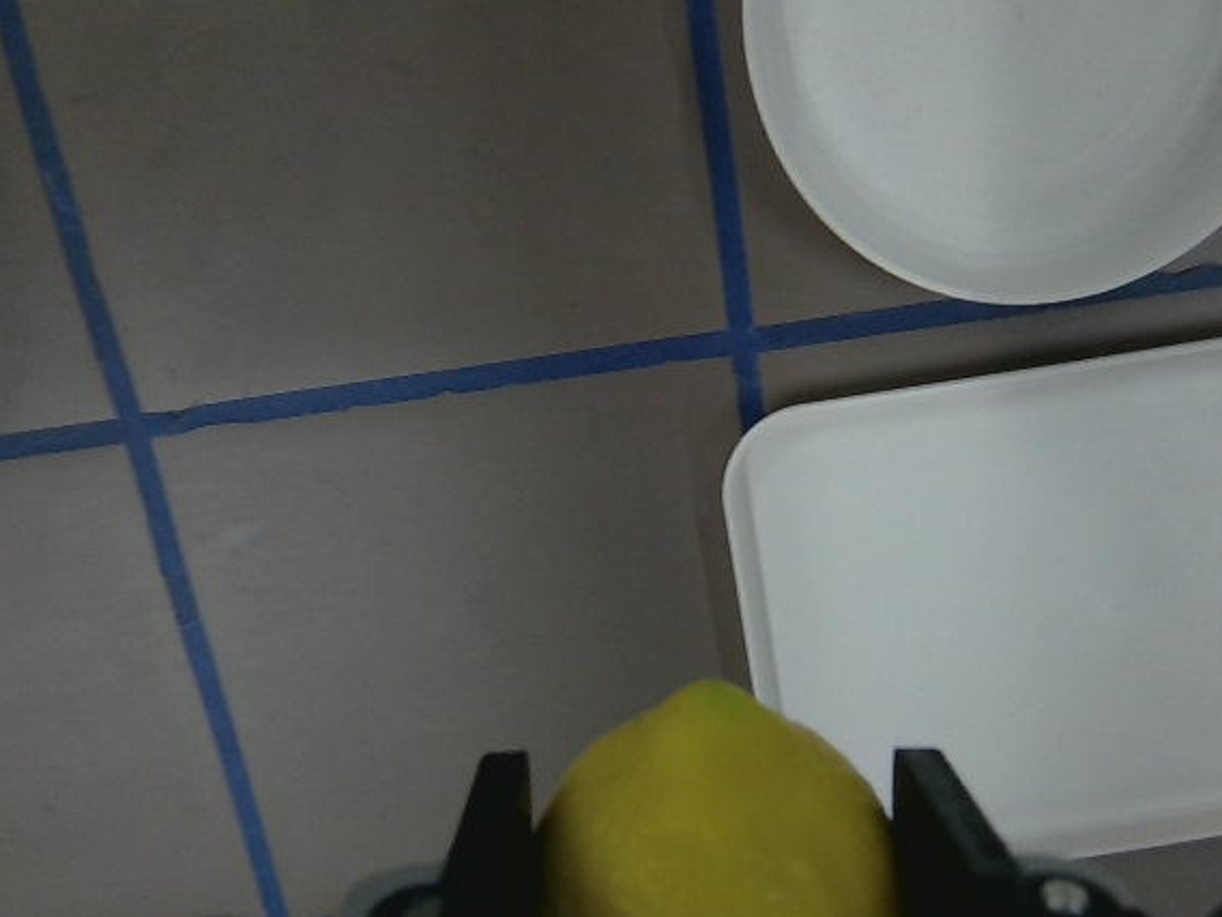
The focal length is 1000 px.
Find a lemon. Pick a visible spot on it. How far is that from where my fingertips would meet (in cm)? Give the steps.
Where the fingertips would meet: pixel (709, 802), depth ≈ 16.0 cm
Lemon: pixel (709, 830), depth ≈ 13.3 cm
Ahead = object depth − fingertip depth = 13.3 − 16.0 = -2.7 cm
Right of the fingertips ≈ -0.2 cm
Down from the fingertips ≈ -0.6 cm
Total distance = √(ahead² + right² + down²) = √((-2.7)² + (-0.2)² + (-0.6)²) = 2.8 cm
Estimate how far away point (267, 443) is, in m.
0.386
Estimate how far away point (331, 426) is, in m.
0.385
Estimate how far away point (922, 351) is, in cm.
38.1
